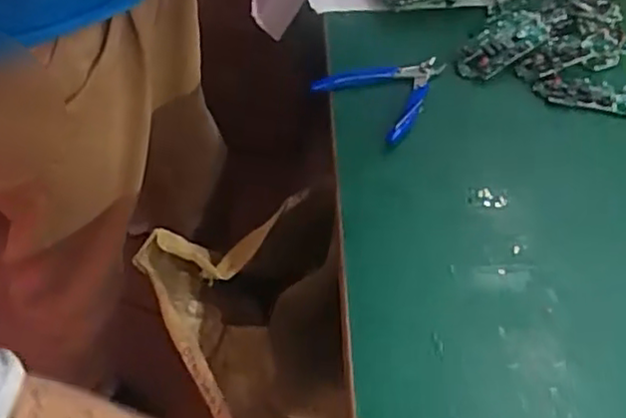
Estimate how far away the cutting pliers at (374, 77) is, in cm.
61.3
